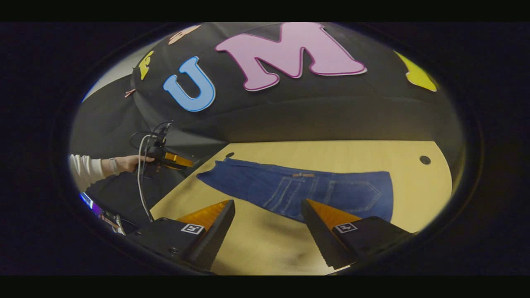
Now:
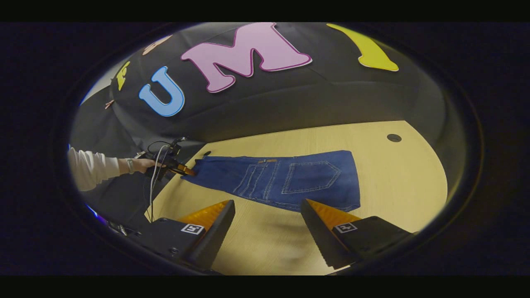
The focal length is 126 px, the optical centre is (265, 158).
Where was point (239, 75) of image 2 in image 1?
[285, 74]
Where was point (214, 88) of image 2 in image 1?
[252, 86]
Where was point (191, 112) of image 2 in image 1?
[220, 109]
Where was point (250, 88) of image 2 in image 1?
[293, 91]
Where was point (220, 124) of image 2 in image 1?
[251, 126]
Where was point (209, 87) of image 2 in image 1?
[247, 85]
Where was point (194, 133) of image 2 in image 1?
[219, 131]
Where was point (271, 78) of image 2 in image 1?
[320, 82]
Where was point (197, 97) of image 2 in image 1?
[230, 94]
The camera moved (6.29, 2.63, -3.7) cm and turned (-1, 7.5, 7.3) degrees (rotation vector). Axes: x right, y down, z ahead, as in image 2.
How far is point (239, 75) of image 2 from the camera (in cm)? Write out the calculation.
Match in image 1: (285, 74)
Lens distortion: too large to triangulate
Depth: about 30.1 cm
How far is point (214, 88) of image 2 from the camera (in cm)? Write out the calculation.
Match in image 1: (252, 86)
Lens distortion: too large to triangulate
Depth: about 34.9 cm
